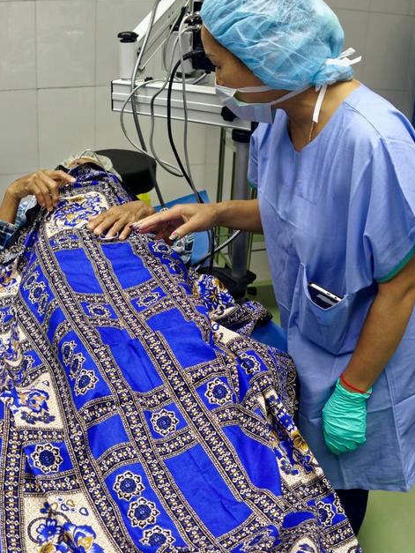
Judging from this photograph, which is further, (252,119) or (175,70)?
(175,70)

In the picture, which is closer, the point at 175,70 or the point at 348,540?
the point at 348,540

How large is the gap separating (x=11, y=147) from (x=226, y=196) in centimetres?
99

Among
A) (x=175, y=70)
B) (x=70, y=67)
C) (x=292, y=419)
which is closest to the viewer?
(x=292, y=419)

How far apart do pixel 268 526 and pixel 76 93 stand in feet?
7.17

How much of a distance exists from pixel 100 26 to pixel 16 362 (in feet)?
5.68

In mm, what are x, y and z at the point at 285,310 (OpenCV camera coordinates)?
(176, 75, 1623)

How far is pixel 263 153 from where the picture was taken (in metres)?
1.60

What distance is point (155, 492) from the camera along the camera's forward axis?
48.8 inches

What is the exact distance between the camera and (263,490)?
1.26 m

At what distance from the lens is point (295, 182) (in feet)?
4.85

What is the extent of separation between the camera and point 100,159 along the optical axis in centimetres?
216

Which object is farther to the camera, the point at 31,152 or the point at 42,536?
the point at 31,152

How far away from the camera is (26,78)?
2841 mm

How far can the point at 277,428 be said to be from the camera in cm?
145

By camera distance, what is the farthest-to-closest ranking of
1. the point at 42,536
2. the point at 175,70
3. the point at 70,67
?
the point at 70,67
the point at 175,70
the point at 42,536

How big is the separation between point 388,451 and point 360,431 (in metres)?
0.11

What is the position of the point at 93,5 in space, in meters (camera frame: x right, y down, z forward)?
(-0.46, -1.09, 2.79)

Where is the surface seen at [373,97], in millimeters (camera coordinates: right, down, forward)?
(323, -349, 1371)

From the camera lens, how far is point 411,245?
51.4 inches

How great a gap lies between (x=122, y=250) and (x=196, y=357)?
0.44 m

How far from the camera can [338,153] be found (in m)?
1.35

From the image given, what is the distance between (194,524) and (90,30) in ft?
7.20
